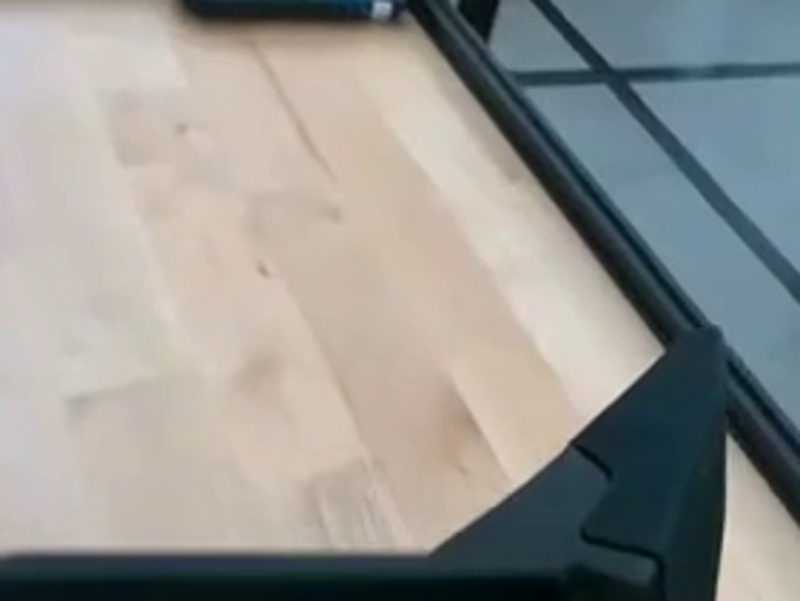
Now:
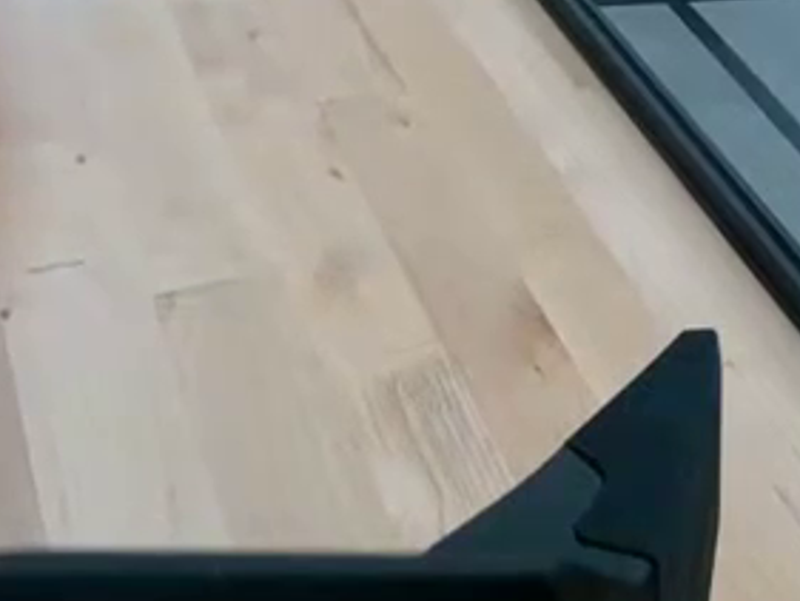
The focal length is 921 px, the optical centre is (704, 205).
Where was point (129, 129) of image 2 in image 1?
[47, 225]
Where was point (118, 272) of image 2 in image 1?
[27, 375]
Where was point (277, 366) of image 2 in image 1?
[192, 472]
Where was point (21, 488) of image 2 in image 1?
out of view
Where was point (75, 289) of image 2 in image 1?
out of view
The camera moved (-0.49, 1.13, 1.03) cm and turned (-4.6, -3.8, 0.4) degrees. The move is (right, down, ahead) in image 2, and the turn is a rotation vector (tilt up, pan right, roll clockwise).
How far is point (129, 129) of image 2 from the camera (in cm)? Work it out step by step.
In image 1: (47, 225)
Lens distortion: too large to triangulate
Depth ≈ 40.5 cm
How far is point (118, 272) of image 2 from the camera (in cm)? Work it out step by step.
In image 1: (27, 375)
Lens distortion: too large to triangulate
Depth ≈ 35.2 cm
